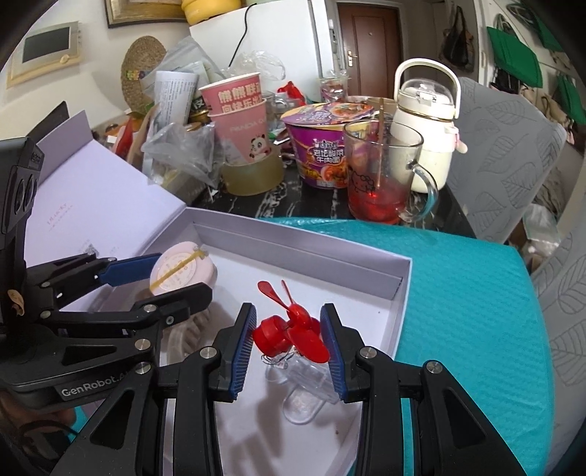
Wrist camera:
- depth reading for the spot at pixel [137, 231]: 17.8 cm
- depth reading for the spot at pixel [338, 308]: 17.1 cm
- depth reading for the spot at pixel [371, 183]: 20.1 cm
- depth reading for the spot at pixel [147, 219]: 18.7 cm
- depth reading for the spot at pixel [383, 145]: 16.3 cm
